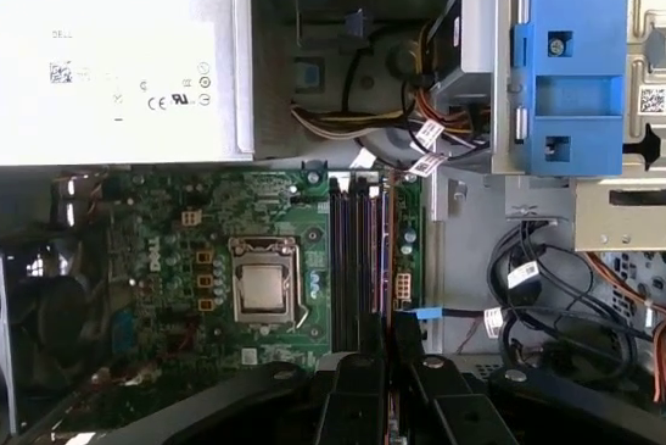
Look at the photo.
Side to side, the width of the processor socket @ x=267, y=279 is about five centimetres.
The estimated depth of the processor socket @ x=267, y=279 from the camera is thirty-six centimetres.
